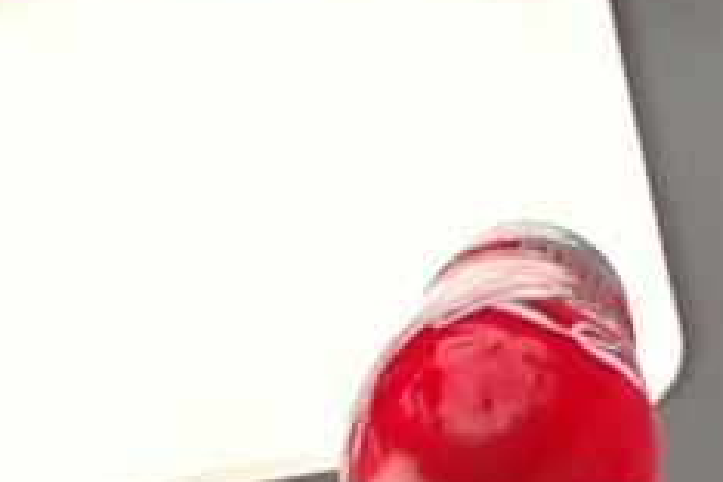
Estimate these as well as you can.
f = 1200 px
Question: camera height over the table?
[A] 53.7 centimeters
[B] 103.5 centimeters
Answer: [A]

